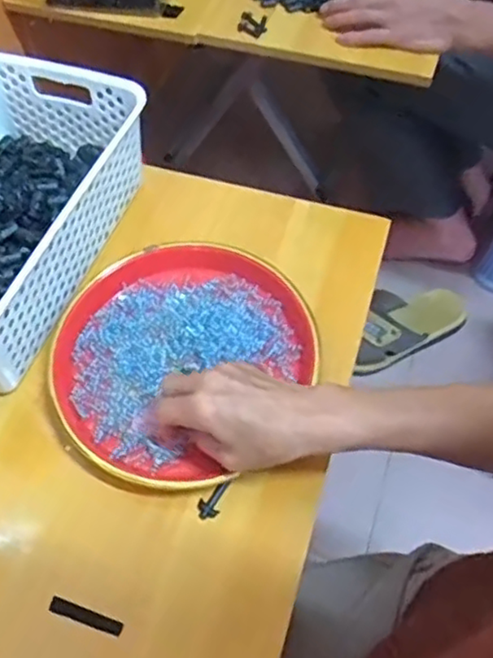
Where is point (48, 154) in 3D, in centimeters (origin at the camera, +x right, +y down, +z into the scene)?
(-21.8, -19.2, 68.0)

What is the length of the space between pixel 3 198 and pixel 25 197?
0.022 meters

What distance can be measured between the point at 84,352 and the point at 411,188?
2.683 ft

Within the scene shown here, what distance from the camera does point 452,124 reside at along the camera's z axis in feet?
3.156

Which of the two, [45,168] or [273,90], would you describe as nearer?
[45,168]

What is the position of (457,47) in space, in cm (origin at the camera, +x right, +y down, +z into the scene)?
(25.5, -34.0, 76.5)

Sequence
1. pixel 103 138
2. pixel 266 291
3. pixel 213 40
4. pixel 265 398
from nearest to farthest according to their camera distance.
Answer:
pixel 265 398, pixel 266 291, pixel 103 138, pixel 213 40

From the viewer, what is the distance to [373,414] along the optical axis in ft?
1.481

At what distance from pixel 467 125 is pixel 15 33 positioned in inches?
27.04

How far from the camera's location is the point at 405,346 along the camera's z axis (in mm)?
1101

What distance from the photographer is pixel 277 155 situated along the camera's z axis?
122.4 centimetres

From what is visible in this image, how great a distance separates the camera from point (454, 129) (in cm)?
97.3

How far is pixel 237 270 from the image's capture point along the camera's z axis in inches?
23.48

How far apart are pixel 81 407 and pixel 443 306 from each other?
0.770m

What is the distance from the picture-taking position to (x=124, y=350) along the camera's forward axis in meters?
0.558

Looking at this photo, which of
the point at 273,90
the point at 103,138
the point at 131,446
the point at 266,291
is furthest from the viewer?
the point at 273,90

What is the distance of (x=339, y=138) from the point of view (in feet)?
3.643

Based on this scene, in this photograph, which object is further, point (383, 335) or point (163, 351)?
point (383, 335)

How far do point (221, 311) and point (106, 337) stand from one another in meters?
0.104

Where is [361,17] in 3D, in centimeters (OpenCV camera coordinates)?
(14.0, -37.8, 75.7)

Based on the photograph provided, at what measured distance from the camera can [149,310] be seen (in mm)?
574

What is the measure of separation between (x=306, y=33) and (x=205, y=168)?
21.60 inches

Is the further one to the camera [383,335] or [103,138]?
[383,335]
